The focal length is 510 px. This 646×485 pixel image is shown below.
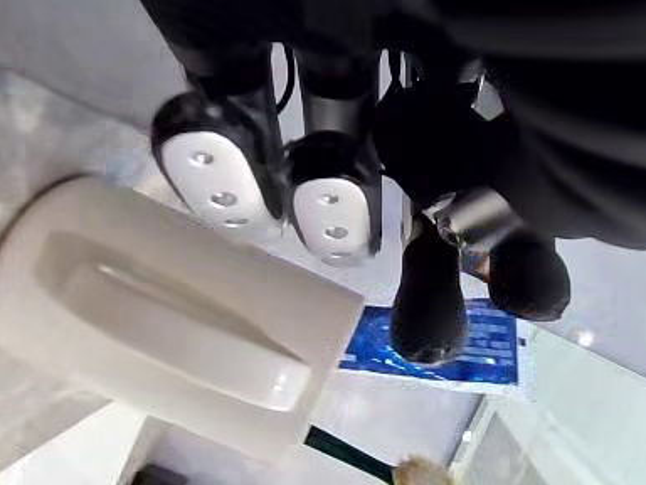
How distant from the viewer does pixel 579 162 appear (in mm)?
63

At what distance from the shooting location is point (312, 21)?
7.3cm

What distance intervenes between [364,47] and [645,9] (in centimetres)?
4.0

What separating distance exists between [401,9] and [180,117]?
45 mm

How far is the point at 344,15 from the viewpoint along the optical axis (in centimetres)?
7.1

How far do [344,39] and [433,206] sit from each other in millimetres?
35

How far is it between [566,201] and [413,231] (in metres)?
0.053

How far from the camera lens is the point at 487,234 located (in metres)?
0.091

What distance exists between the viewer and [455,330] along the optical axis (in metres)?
0.111

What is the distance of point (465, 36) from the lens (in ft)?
0.198

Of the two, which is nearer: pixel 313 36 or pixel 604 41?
pixel 604 41

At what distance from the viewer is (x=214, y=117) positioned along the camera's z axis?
3.66 inches

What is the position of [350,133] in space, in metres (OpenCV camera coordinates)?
(0.006, -0.021, 0.102)

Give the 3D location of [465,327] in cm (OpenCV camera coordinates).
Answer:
(3.3, 2.0, 11.4)

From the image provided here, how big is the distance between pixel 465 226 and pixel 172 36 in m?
0.056

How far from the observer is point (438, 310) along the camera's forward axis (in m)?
0.113

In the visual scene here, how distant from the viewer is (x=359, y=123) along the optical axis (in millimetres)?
102

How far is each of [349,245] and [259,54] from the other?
0.044 metres

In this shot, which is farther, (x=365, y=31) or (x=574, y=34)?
(x=365, y=31)

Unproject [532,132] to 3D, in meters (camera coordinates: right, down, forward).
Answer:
(0.028, -0.015, 0.066)
